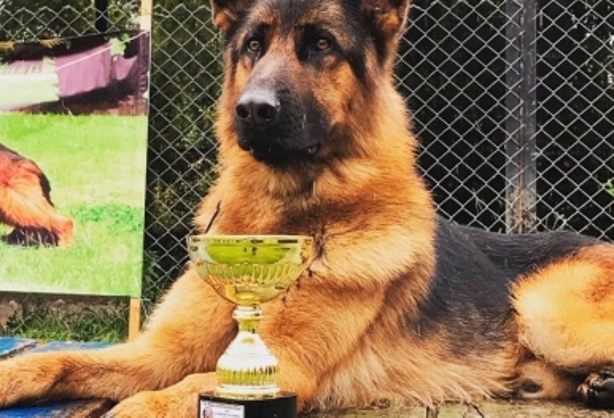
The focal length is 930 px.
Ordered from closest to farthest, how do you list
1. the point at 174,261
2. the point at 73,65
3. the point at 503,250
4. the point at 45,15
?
1. the point at 503,250
2. the point at 73,65
3. the point at 174,261
4. the point at 45,15

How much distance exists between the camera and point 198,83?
6.34m

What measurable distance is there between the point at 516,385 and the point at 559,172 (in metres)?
3.27

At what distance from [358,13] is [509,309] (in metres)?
0.93

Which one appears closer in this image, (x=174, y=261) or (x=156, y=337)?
(x=156, y=337)

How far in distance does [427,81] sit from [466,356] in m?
3.34

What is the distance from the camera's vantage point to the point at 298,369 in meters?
2.08

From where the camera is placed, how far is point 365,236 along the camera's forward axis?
232 centimetres

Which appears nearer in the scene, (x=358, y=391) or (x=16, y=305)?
(x=358, y=391)

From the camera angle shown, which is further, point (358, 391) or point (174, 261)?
point (174, 261)

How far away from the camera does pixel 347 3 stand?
8.12 ft

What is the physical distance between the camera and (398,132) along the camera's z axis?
8.41ft

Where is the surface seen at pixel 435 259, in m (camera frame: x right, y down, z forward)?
(0.35, 0.14, 2.54)

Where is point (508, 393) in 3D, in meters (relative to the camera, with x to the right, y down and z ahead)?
(0.55, 0.50, 2.51)

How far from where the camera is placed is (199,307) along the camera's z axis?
2287 millimetres

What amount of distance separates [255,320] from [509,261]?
1.20 meters

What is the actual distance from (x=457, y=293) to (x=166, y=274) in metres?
3.63

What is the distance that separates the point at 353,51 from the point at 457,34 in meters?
4.07

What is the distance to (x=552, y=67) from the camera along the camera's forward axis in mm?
5277

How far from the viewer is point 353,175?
7.93 ft

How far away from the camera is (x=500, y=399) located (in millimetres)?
2451

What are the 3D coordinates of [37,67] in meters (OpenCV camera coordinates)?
(-1.47, -0.78, 5.22)

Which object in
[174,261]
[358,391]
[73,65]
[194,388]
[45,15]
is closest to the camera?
[194,388]
